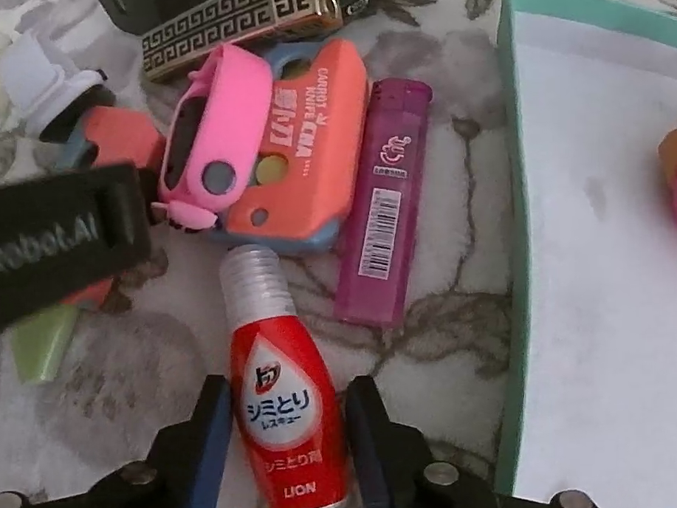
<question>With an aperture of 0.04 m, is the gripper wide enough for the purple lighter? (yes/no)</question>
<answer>Yes</answer>
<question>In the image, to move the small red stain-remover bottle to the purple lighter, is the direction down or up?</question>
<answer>Up</answer>
